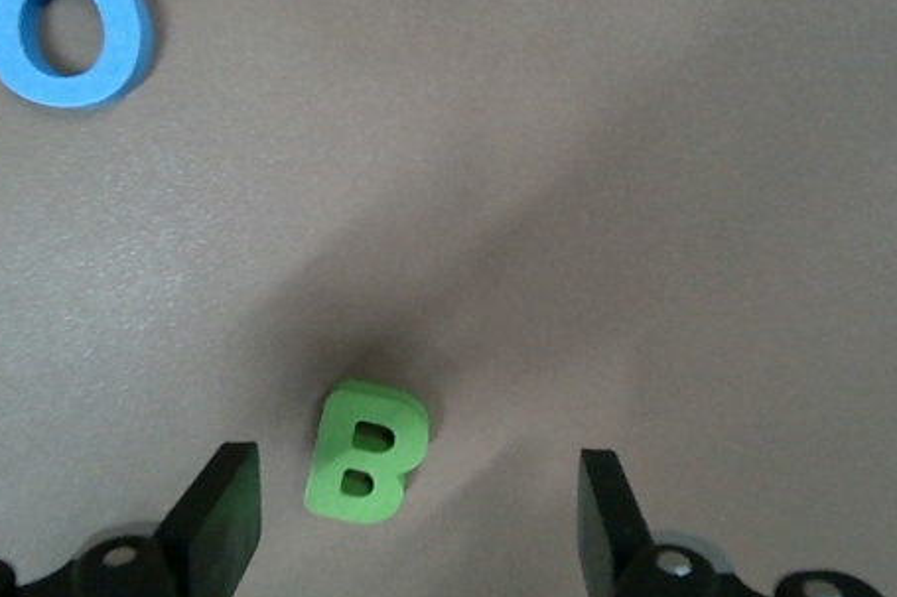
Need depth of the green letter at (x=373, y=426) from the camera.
17.8 centimeters

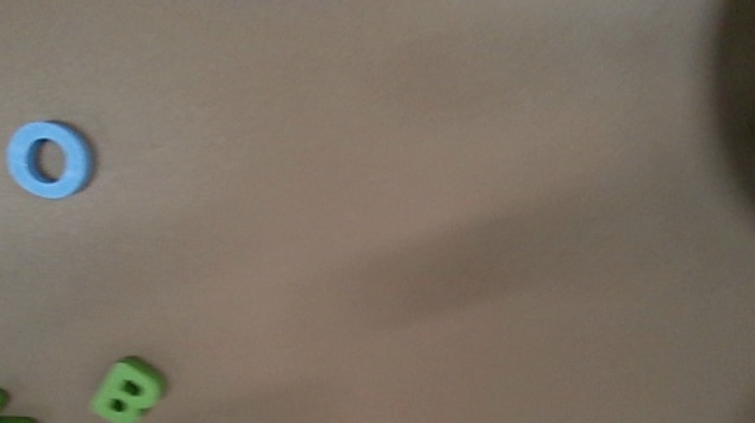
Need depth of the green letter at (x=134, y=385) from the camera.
29.5 centimeters

